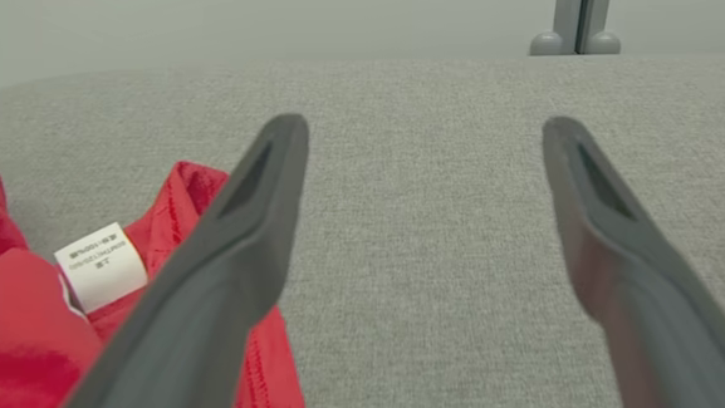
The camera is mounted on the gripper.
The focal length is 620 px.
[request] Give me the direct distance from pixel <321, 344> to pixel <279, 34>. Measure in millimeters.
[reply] 566
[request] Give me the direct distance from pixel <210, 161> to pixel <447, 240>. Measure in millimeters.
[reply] 144
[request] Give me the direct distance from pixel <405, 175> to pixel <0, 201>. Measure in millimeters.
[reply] 179
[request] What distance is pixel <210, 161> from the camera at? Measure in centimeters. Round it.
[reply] 35
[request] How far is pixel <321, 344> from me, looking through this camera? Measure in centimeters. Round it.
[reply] 25
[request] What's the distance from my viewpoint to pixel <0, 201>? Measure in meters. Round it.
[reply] 0.28
